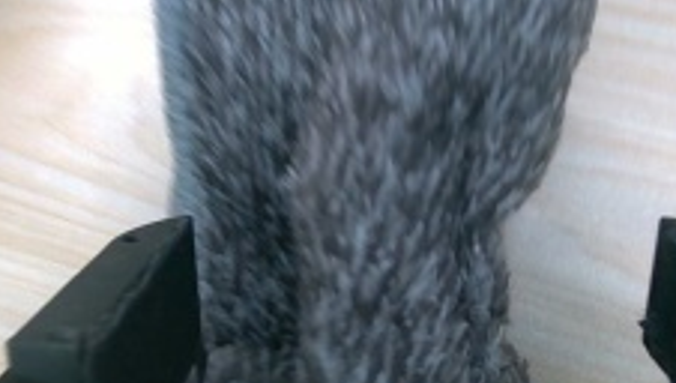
Roughly how far is the surface at column 575, row 88 from the surface at column 417, row 231 in the actual scene? Measure in cm. Use a full sentence.
The straight-line distance between the surface at column 575, row 88 and the surface at column 417, row 231 is 10.3 cm.
What's the z-distance of the surface at column 7, row 82 from the camera? Measure in cm. Use a full sentence.
The surface at column 7, row 82 is at a depth of 16.8 cm.
Is the camera closer to the surface at column 533, row 240 than to the surface at column 270, row 222? Return a boolean.
False
Looking at this photo, what's the depth of the surface at column 647, row 249? Measure in cm. Use a full sentence.
The depth of the surface at column 647, row 249 is 14.4 cm.
Please report the distance between the lens and the surface at column 575, row 88. Measure in cm. Use a full sentence.
From the viewpoint of this photo, the surface at column 575, row 88 is 16.1 cm away.
The surface at column 417, row 231 — depth? Measure in cm. Use a full sentence.
The camera sees the surface at column 417, row 231 at a depth of 7.6 cm.
Guess how far the surface at column 55, row 142 is from the lens. Measure in cm. Use a full sentence.
In camera coordinates, the surface at column 55, row 142 has a depth of 16.1 cm.
